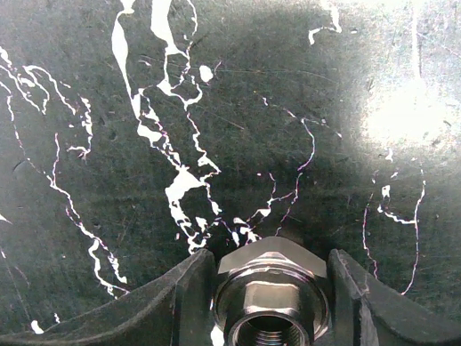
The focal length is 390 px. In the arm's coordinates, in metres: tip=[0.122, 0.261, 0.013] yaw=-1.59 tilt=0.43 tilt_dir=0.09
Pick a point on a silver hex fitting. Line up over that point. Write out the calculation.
Silver hex fitting: pixel (270, 308)
Going straight down, the gripper lands at: (268, 259)
Error right in the picture ≈ 0.004 m
Error up in the picture ≈ 0.008 m (measured in the arm's xy plane; from this camera angle, the point appears below the landing spot)
Picture right, in the arm's axes = (cos(yaw), sin(yaw)) = (cos(-1.59), sin(-1.59)) = (-0.019, -1.000)
Picture up, in the arm's axes = (-sin(yaw), cos(yaw)) = (1.000, -0.019)
Move = error right × picture right + error up × picture up = 0.004 × (-0.019, -1.000) + 0.008 × (1.000, -0.019) = (0.008, -0.004) m
Goal = tip + move = (0.122, 0.261) + (0.008, -0.004) = (0.130, 0.257) m
Length of the move = √(0.008² + (-0.004)²) = 0.009 m
Lined up before moving (within 0.02 m)? 0.009 < 0.02, so yes
